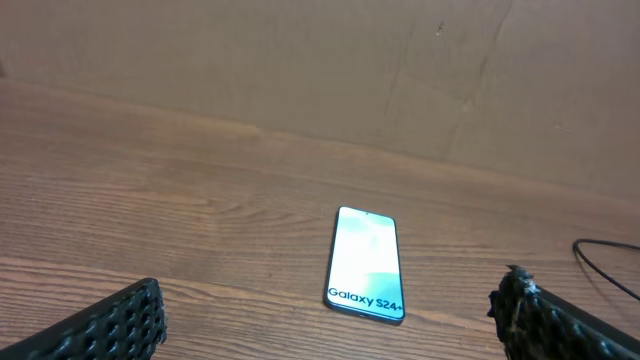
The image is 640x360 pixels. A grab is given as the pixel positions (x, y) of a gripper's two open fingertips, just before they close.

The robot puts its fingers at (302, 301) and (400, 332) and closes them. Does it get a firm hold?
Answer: No

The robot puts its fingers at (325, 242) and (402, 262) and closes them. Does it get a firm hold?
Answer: Yes

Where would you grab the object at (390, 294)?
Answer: [[323, 250], [403, 270]]

